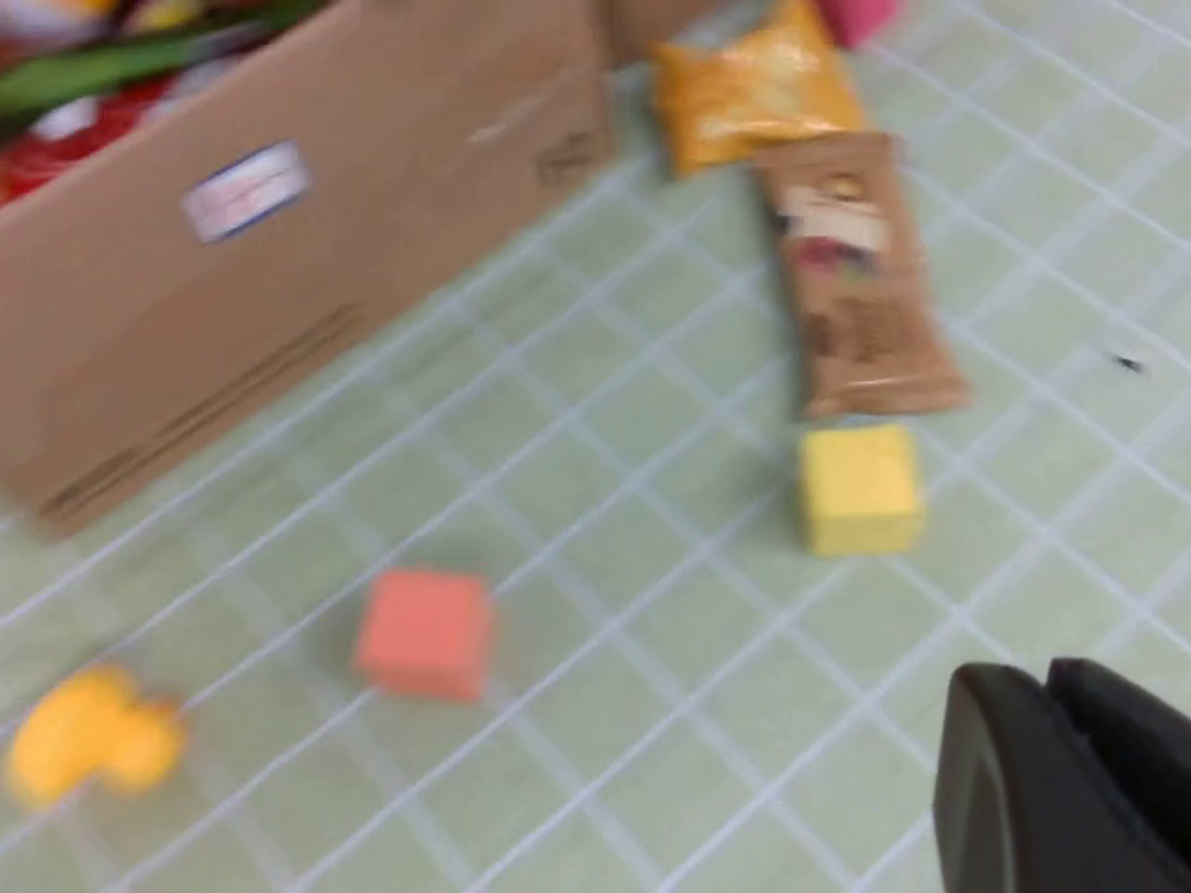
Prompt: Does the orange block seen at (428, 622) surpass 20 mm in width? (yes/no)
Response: yes

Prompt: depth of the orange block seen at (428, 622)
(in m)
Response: 0.396 m

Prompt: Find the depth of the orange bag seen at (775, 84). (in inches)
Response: 20.5 in

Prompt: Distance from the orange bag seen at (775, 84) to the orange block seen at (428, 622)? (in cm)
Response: 29.8 cm

